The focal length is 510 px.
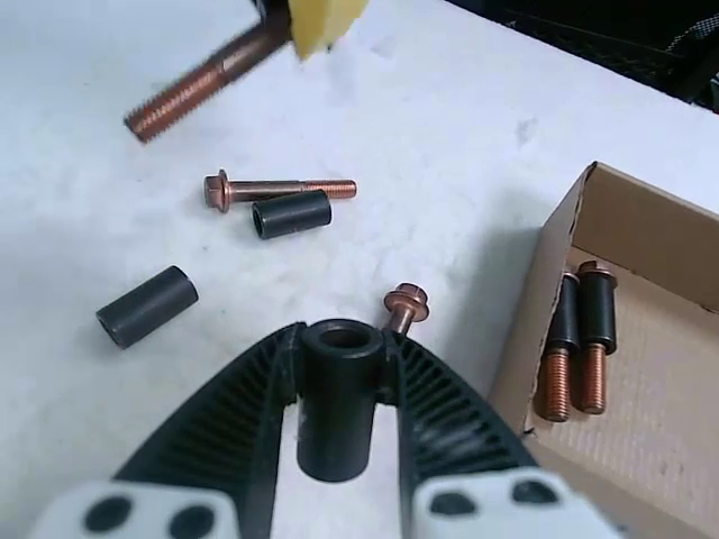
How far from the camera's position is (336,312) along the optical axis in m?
0.23

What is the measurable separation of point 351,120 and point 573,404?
20.7cm

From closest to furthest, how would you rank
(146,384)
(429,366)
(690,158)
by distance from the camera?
(429,366) → (146,384) → (690,158)

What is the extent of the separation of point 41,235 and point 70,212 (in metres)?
0.02

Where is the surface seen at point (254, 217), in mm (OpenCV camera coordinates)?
(-57, -26, 250)

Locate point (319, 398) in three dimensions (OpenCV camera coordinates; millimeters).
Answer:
(-12, 31, 123)

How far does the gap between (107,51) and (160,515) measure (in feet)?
1.07

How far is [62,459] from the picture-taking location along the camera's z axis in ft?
0.57

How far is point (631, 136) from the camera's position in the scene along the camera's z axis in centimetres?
37.0

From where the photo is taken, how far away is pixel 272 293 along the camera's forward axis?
232mm

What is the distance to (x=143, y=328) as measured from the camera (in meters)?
0.20

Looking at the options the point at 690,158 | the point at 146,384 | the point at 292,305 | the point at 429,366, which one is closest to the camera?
the point at 429,366

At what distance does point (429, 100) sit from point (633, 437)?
0.24 meters

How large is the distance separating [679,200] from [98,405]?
0.26 meters

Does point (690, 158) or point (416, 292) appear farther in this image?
point (690, 158)

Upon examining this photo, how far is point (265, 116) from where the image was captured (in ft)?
1.00

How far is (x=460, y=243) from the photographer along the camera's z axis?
0.27m

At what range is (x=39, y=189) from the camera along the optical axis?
242 millimetres

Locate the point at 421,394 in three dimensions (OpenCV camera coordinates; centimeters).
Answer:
(1.1, 2.6, 10.4)

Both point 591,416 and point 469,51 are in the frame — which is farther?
point 469,51

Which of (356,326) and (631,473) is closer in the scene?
(356,326)

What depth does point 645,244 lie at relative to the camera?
0.25m

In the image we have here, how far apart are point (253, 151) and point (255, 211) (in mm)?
59
